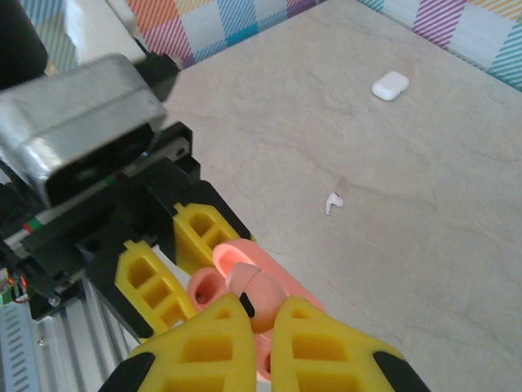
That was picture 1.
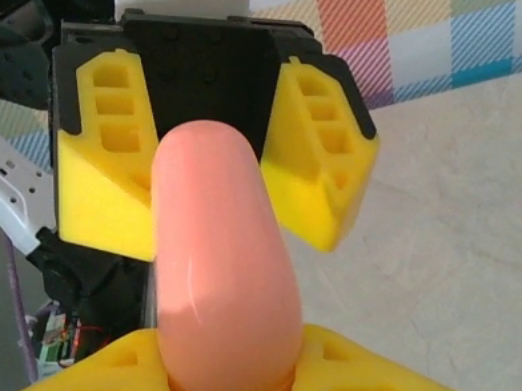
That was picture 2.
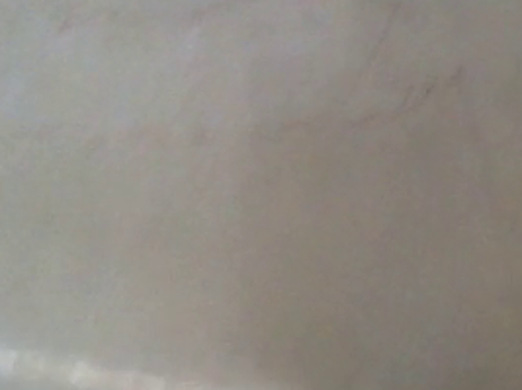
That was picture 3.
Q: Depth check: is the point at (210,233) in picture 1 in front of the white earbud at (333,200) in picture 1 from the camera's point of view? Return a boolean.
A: true
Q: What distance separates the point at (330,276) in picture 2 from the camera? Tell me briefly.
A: Maybe 54.2 cm.
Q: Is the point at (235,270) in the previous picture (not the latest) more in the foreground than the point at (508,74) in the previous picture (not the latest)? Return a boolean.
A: true
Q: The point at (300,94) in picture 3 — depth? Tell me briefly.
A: It's about 8.9 cm away.
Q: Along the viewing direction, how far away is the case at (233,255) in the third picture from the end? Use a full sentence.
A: The camera is 13.6 cm from the case at (233,255) in the third picture from the end.
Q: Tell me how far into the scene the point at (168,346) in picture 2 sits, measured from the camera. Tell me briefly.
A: Depth: 7.4 cm.
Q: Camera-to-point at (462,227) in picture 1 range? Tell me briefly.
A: I'd say 41.4 cm.
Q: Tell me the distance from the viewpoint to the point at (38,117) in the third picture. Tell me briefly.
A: 9.7 cm from the camera.
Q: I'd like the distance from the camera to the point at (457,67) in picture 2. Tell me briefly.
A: Approximately 77.6 cm.
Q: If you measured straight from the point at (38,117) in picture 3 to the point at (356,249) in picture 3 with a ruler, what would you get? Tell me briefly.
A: Just about 4.1 cm.
